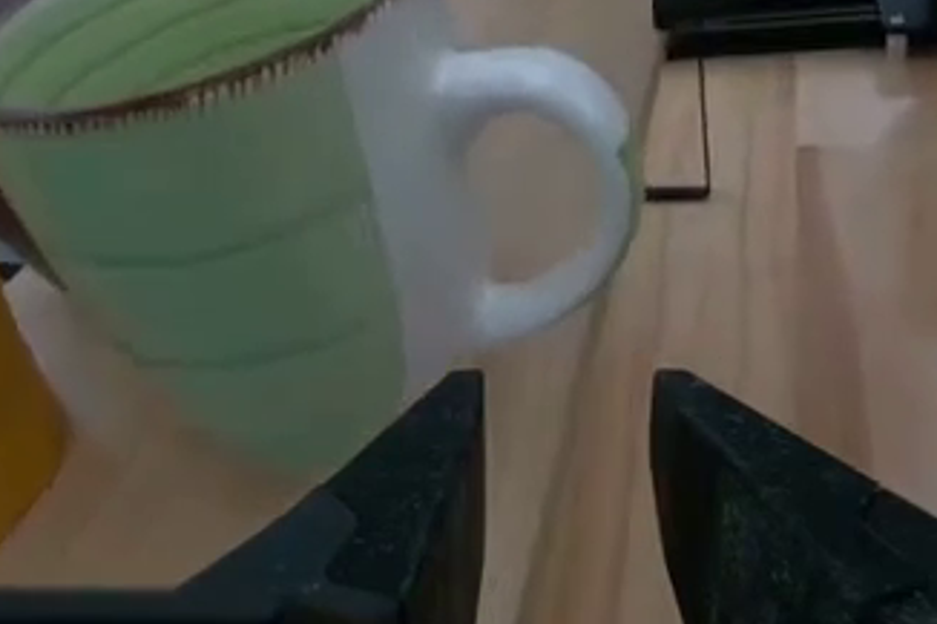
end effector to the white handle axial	2.5 inches.
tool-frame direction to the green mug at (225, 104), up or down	Up.
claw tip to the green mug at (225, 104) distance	2.7 inches.
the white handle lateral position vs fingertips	Left 0.4 inches.
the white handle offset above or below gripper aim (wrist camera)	Up 1.2 inches.
